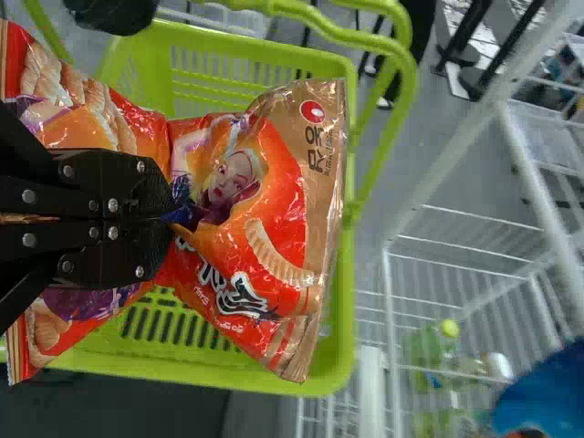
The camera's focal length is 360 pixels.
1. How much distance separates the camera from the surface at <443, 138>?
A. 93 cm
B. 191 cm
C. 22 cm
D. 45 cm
B
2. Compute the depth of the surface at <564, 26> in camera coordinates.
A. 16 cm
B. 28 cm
B
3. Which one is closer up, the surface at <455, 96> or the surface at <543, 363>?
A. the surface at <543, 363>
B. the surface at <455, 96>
A
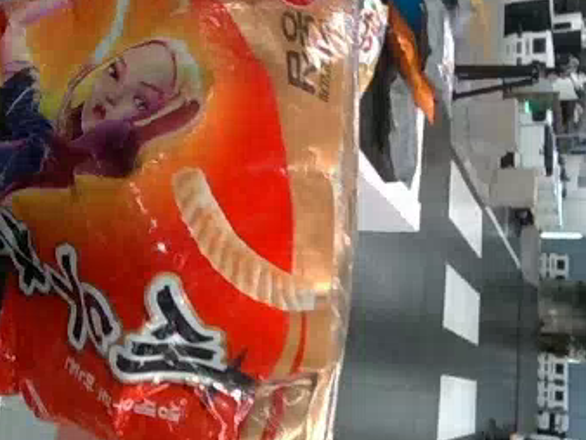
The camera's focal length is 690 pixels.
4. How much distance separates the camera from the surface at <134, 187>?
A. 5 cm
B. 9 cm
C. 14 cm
C
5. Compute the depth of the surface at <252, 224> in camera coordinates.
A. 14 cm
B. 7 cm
A
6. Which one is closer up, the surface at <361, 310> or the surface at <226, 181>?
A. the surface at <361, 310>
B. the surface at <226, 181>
B
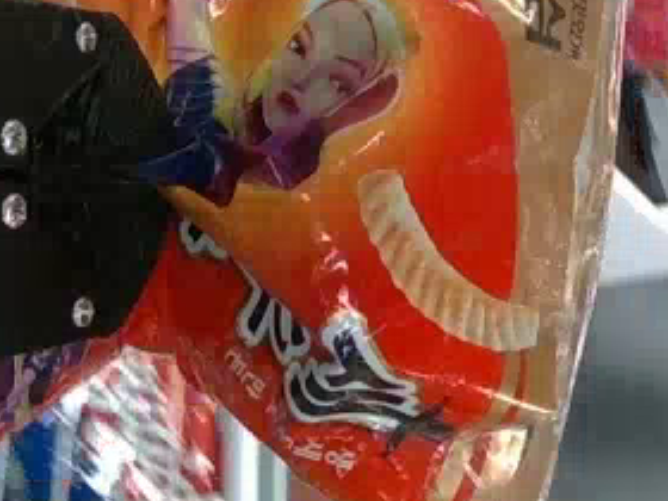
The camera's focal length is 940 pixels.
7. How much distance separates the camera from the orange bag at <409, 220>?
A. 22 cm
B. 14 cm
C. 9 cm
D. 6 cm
B
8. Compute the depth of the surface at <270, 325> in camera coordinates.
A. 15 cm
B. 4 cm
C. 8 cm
A
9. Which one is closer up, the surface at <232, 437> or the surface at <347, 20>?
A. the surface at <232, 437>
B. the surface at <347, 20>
B
